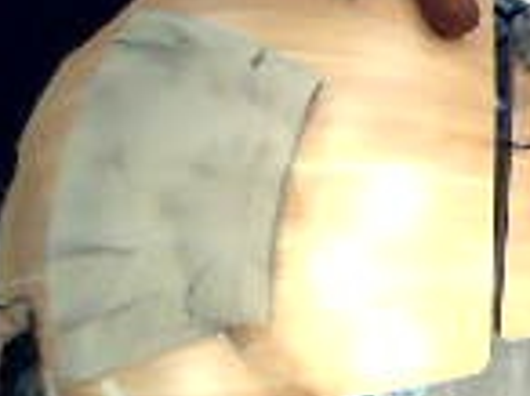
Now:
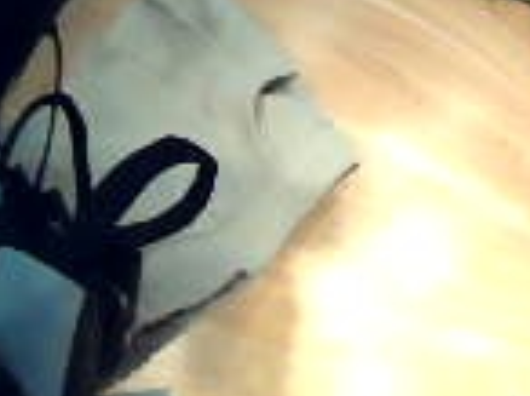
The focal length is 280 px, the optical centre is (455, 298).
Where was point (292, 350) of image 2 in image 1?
[310, 317]
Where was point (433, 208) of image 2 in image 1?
[365, 193]
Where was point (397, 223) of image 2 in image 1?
[345, 213]
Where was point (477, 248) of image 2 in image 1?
[406, 207]
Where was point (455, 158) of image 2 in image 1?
[368, 150]
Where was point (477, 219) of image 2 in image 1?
[399, 187]
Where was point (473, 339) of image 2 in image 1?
[426, 270]
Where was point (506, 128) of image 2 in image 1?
[400, 109]
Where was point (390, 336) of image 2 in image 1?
[367, 286]
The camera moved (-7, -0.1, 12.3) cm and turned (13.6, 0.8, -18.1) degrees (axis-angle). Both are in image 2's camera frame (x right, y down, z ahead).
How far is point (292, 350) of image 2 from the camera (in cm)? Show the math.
Match in image 1: (310, 317)
Lens distortion: too large to triangulate
Depth by eye ≈ 22.0 cm
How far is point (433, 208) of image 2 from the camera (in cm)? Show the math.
Match in image 1: (365, 193)
Lens distortion: too large to triangulate
Depth by eye ≈ 27.1 cm
